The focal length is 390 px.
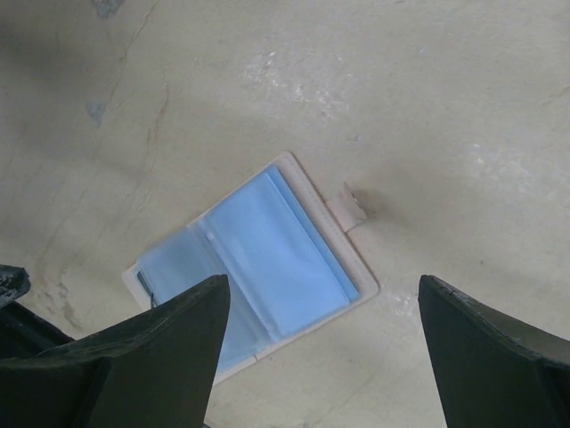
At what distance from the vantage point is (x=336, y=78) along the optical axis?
22.4 centimetres

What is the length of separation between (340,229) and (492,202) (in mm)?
88

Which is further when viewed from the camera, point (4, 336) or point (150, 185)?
point (4, 336)

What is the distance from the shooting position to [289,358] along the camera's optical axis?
0.861 ft

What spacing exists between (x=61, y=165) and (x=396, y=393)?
29.0 cm

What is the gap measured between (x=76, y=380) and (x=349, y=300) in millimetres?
187

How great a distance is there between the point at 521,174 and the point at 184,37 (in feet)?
0.719

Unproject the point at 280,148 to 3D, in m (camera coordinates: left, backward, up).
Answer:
(0.002, -0.243, 0.040)

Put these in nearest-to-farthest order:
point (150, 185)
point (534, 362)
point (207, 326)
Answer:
point (534, 362) → point (207, 326) → point (150, 185)

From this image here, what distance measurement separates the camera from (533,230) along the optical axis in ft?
0.642

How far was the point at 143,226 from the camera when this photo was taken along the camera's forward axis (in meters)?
0.289

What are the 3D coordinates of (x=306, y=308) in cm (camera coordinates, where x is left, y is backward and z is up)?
(-1.4, -24.2, -5.9)

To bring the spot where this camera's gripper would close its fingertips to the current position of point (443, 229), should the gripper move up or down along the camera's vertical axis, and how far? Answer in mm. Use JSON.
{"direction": "up", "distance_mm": 19}

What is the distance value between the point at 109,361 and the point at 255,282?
7.26 inches

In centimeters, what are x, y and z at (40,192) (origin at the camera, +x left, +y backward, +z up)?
(18.7, -31.9, 1.7)

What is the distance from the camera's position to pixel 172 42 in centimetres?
25.9

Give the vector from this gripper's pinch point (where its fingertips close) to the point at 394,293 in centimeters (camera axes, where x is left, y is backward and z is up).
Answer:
(-5.1, -8.2, -2.0)

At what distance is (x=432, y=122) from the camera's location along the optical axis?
0.208 metres

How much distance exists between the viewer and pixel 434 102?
0.206 meters

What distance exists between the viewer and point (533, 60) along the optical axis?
0.185 m

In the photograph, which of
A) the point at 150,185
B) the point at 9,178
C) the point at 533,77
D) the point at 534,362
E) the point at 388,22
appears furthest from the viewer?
the point at 9,178

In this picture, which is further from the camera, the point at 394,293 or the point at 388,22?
the point at 394,293

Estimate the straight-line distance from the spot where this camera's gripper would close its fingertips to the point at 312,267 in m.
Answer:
0.091

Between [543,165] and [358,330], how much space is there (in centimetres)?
14.4

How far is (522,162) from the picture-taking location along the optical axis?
19.3cm

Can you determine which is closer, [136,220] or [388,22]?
[388,22]

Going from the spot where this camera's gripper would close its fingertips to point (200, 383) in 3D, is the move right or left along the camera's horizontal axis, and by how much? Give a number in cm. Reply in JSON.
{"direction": "left", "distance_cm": 4.0}
